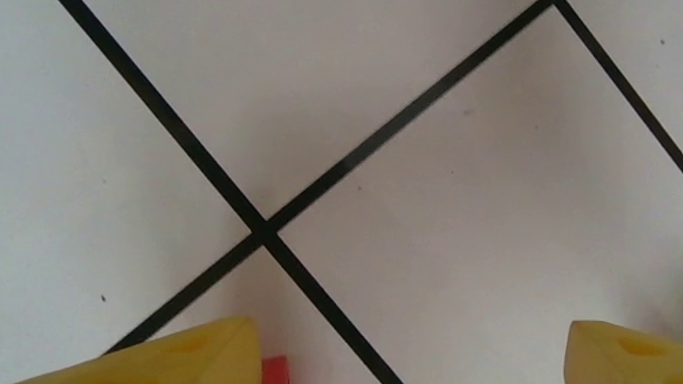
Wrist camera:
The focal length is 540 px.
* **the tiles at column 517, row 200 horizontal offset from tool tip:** right 2.8cm
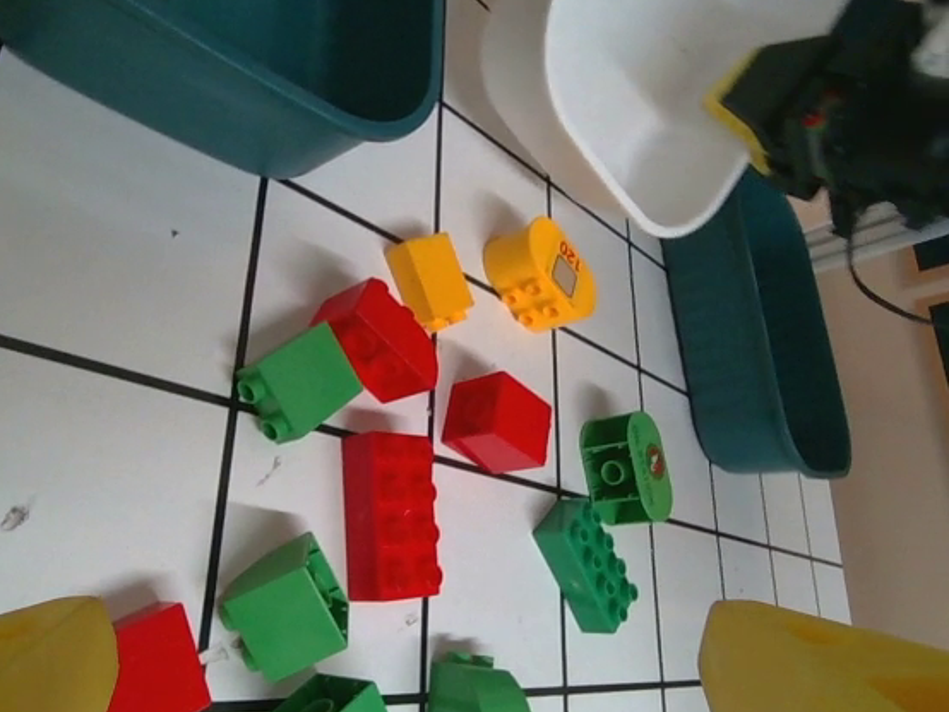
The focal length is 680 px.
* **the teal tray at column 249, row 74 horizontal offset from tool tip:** left 4.5cm
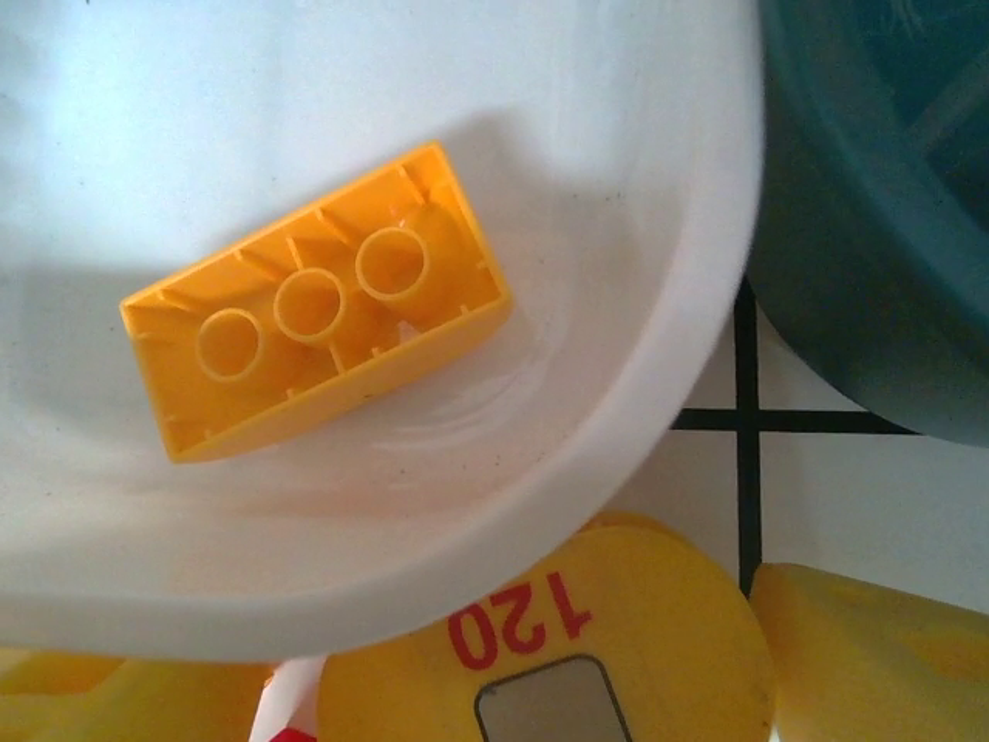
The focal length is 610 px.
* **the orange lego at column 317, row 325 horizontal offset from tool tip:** left 3.3cm
